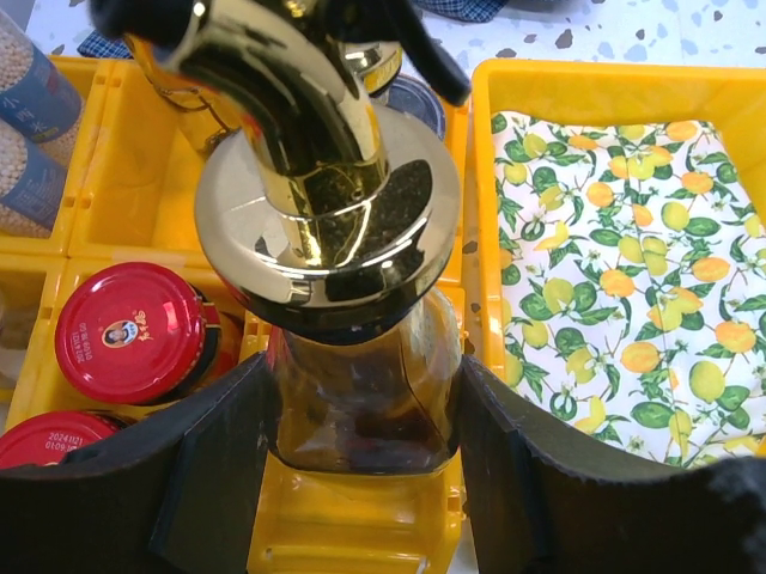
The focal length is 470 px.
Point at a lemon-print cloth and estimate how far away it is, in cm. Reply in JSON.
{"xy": [634, 244], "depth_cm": 34.6}
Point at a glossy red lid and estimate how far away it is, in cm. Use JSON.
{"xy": [38, 441], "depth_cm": 19.8}
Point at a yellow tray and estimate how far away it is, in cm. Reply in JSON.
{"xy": [56, 244], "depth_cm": 28.0}
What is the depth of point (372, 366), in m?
0.108
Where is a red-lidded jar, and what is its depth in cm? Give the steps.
Location: (141, 340)
Edges: (147, 263), (147, 403)
Apparent size = 403 - 263 = 140 px
Real size ~ 6.5 cm
Distance = focal length * real size / apparent size = 470 * 6.5 / 140 = 21.8 cm
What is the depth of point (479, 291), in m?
0.304
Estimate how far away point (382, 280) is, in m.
0.079
